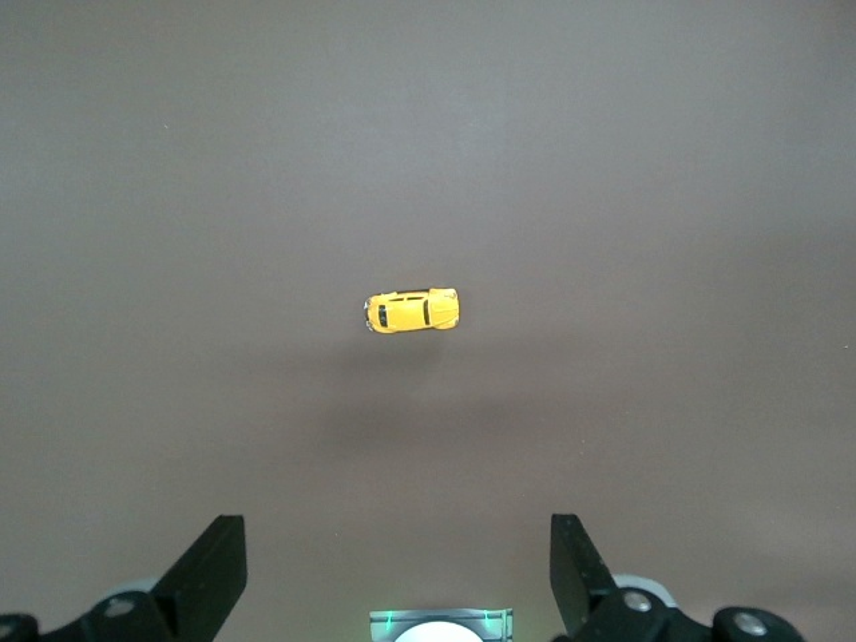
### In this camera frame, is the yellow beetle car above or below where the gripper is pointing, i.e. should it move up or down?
Up.

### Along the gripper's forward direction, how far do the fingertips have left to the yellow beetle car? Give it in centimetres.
Approx. 42.9 cm.

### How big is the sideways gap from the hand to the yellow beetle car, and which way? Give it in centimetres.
Right 0.7 cm.

